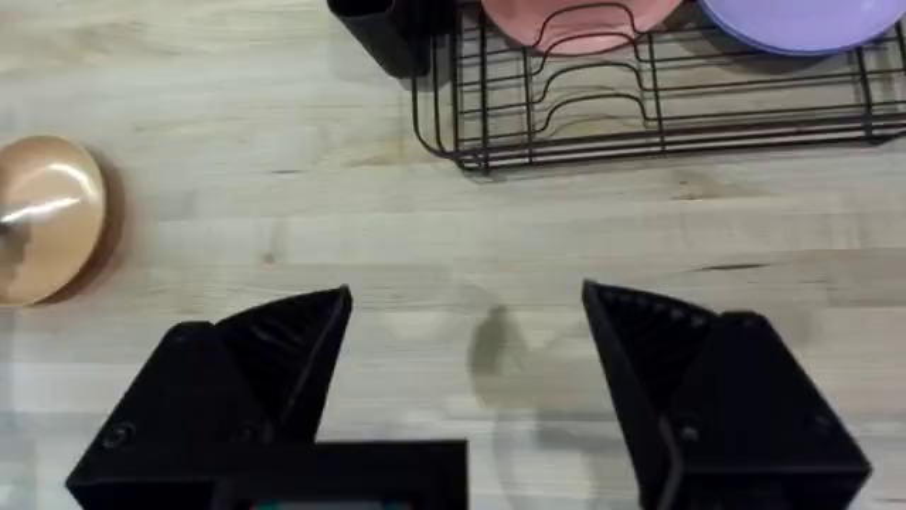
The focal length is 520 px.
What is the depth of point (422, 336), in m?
0.450
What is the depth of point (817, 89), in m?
0.433
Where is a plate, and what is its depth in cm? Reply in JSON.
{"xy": [41, 213], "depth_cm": 53.6}
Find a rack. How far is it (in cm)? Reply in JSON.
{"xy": [651, 105], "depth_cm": 45.4}
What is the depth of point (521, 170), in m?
0.462
